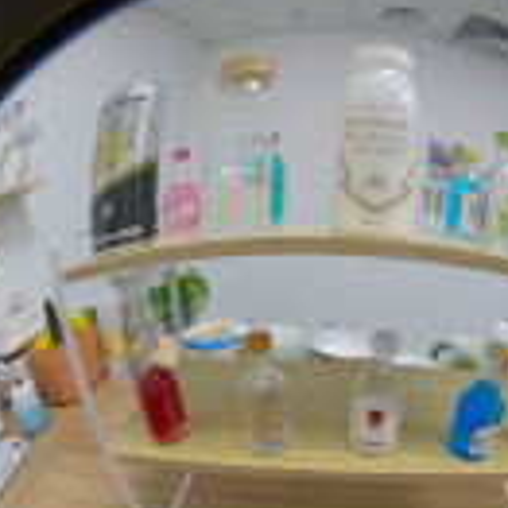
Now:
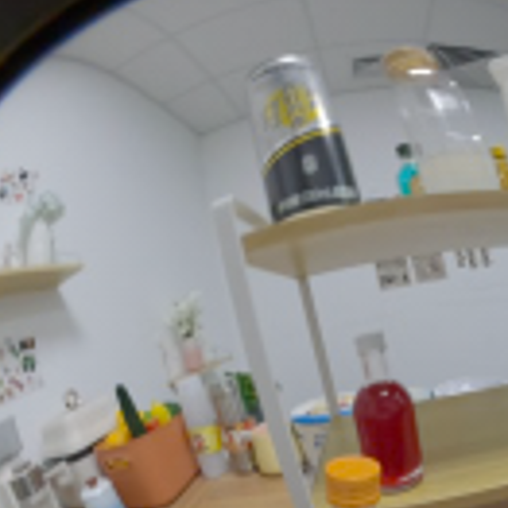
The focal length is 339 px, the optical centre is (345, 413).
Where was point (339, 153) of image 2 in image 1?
[132, 195]
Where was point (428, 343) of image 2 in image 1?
[371, 274]
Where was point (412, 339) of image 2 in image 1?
[356, 267]
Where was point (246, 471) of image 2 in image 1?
hidden
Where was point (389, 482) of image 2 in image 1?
[157, 438]
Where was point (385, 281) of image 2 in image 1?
hidden
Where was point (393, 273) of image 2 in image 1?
hidden
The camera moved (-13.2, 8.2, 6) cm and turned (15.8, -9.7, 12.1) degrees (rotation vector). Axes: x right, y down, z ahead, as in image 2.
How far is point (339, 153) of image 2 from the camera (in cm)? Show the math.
Same point in image 1: (132, 195)
Lens distortion: too large to triangulate
Depth by eye ≈ 15.1 cm
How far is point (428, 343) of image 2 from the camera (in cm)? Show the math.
Same point in image 1: (371, 274)
Lens distortion: too large to triangulate
Depth by eye ≈ 196.1 cm
